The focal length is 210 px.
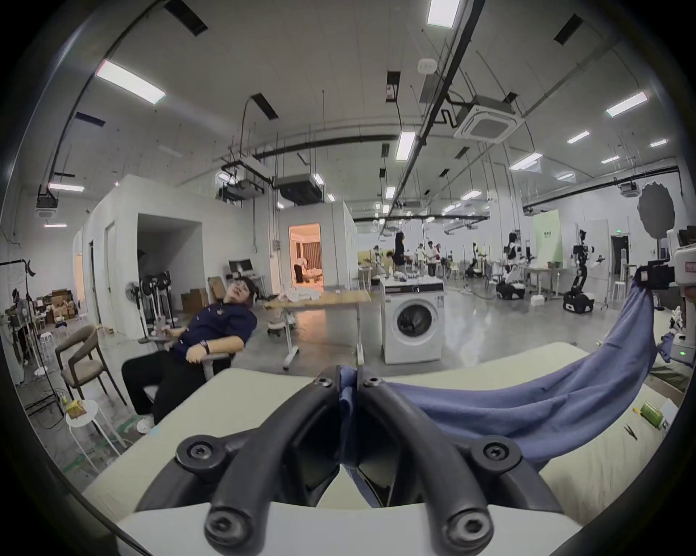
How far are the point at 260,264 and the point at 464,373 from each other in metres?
6.603

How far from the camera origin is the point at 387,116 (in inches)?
179.76

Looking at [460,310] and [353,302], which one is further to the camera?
[460,310]

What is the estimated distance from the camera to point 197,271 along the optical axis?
442.9 centimetres

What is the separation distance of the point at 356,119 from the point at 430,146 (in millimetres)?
3193

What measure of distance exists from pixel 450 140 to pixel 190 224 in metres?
8.714

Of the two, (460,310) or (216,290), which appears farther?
(216,290)

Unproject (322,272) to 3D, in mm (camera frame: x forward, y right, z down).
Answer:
(7010, -884, -203)

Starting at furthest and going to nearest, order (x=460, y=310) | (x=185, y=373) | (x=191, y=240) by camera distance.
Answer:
1. (x=191, y=240)
2. (x=460, y=310)
3. (x=185, y=373)

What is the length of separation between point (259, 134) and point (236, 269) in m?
4.348

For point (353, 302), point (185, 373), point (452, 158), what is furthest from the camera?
point (452, 158)

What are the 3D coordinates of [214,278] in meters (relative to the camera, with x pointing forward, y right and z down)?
(4.694, -3.544, -0.002)

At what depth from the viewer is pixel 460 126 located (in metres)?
2.553

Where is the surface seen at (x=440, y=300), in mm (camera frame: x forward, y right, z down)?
(1859, 888, 217)

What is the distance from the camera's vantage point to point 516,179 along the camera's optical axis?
16.768 feet

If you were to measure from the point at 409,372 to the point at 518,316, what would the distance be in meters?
2.568

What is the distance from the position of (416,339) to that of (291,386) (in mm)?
1477

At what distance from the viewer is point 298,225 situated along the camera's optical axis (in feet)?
22.694

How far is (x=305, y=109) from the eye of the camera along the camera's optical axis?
4.286 m

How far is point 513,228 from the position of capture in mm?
5342

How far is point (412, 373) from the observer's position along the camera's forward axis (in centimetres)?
176.0

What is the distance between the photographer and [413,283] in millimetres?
1882
